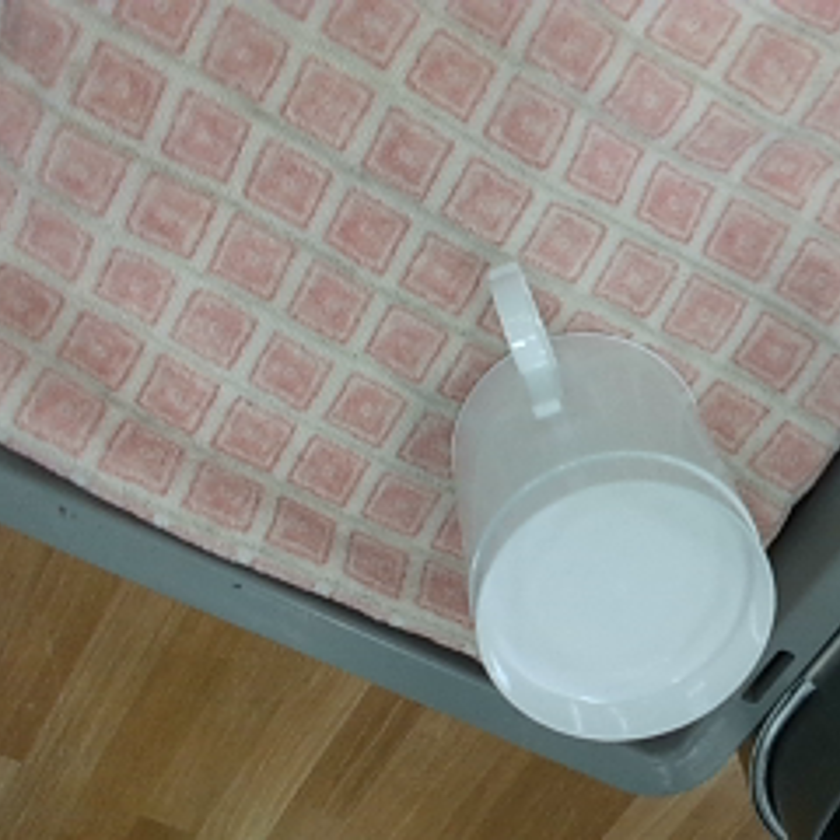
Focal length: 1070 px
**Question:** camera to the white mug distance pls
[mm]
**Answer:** approx. 236mm

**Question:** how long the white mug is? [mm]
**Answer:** approx. 104mm

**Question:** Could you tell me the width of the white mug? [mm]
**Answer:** approx. 63mm

